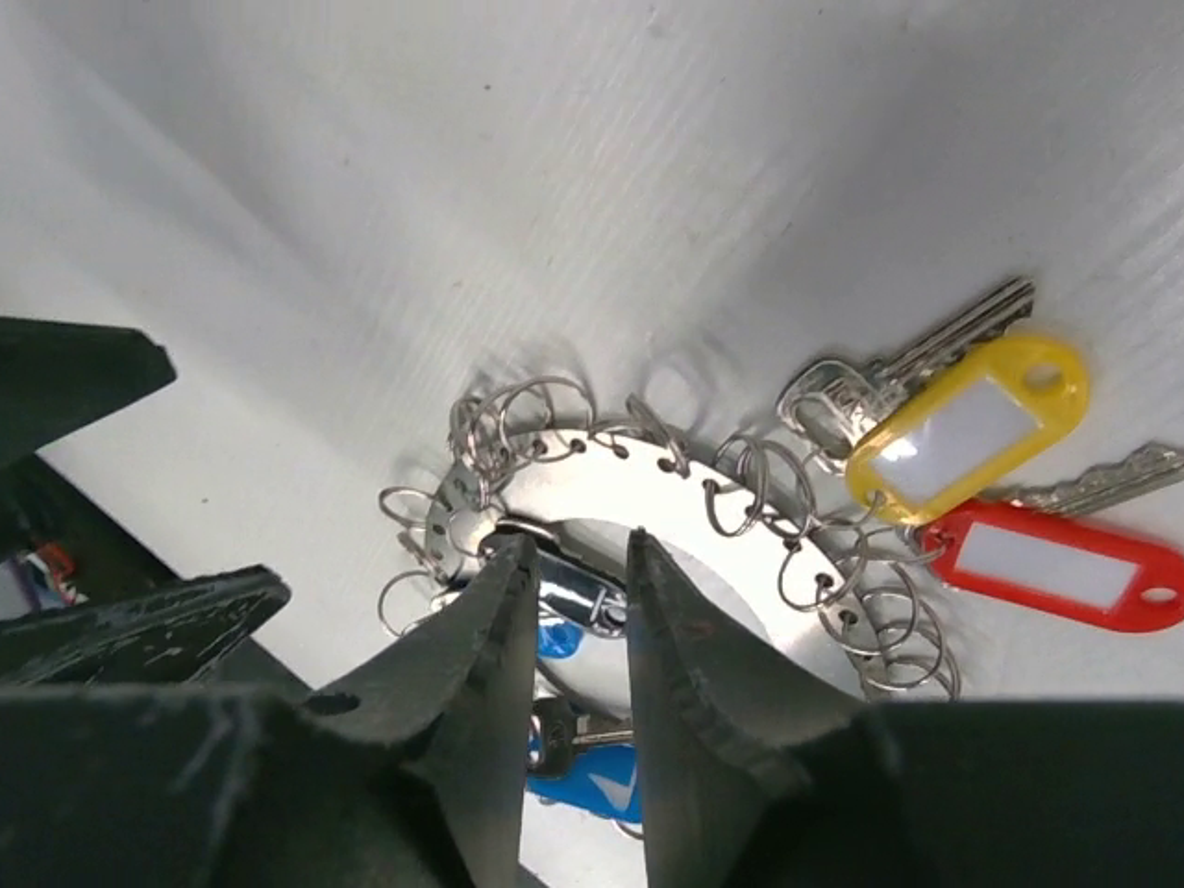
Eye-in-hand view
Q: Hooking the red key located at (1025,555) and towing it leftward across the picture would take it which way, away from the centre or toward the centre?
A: Toward the centre
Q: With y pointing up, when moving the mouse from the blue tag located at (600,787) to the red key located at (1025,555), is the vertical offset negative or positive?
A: Positive
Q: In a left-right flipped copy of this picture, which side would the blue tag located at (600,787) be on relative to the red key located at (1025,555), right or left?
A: Right
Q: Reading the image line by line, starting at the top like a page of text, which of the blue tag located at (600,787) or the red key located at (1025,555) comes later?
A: The blue tag
